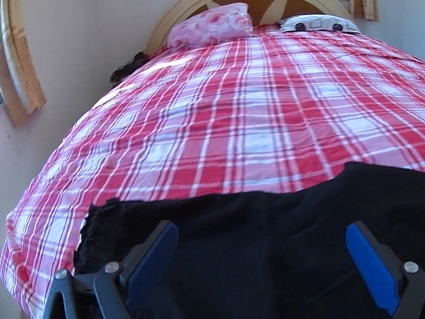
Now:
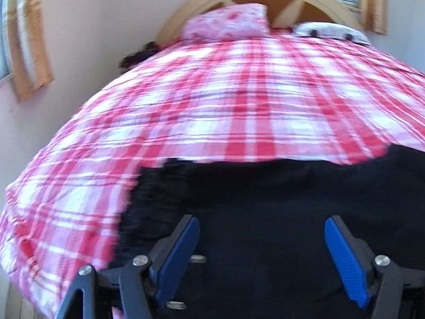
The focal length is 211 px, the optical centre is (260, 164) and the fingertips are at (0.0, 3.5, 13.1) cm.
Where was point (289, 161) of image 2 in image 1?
[219, 194]
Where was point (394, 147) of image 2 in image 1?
[353, 165]
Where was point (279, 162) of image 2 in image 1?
[211, 196]
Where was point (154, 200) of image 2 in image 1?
[96, 240]
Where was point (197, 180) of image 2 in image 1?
[131, 220]
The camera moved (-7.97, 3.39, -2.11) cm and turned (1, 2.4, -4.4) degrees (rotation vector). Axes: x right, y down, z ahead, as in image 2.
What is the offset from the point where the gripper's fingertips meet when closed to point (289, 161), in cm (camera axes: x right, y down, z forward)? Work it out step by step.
Match in image 1: (219, 194)
Lens distortion: small
With the camera's turn undone = (219, 194) rotated by (-1, -2.4, 4.4) degrees = (207, 194)
Shift in x = 207 - 289 = -82 px
Pixels from centre = 207 - 260 = -53 px
Depth = (focal length · move right - pixels from centre · move ahead) / shift = (211 · (-7.97) - (-53) · (-2.11)) / (-82) = (-1681.67 - 111.83) / (-82) = -1793.5 / (-82) = 21.9 cm
Right of the camera = (x - centre x) · depth / focal length = (289 - 260) · 21.9 / 211 = 3.0 cm
Down from the camera = (y - centre y) · depth / focal length = (161 - 164) · 21.9 / 211 = -0.3 cm
Offset = (right, down, depth) - fingertips = (3.0, -0.3, 21.9) - (0.0, 3.5, 13.1) = (3.0, -3.8, 8.8) cm
Is that point where the fingertips would close? no
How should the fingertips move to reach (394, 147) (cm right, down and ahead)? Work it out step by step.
Match in image 1: (353, 165)
Lens distortion: too large to triangulate
Estimated depth ≈ 21.9 cm
Right of the camera ≈ 16.3 cm
Down from the camera ≈ -2.1 cm
Offset = (right, down, depth) - fingertips = (16.3, -2.1, 21.9) - (0.0, 3.5, 13.1) = (16.3, -5.6, 8.8) cm
Is that point where the fingertips would close? no
